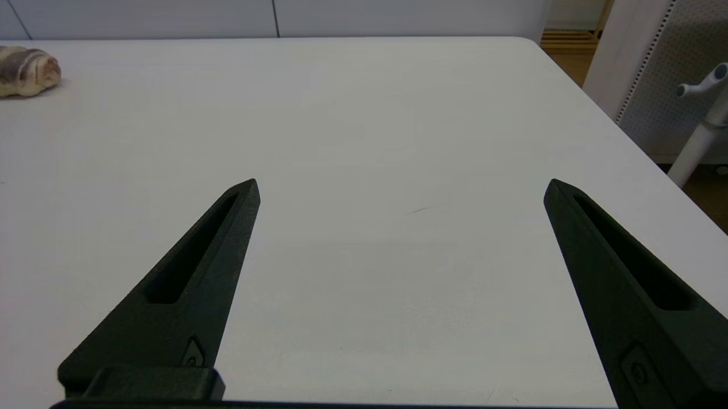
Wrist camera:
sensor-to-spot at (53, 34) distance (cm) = 62.0
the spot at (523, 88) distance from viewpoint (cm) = 50.6
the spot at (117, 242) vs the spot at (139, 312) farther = spot at (117, 242)
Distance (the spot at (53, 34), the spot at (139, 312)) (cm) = 83.4
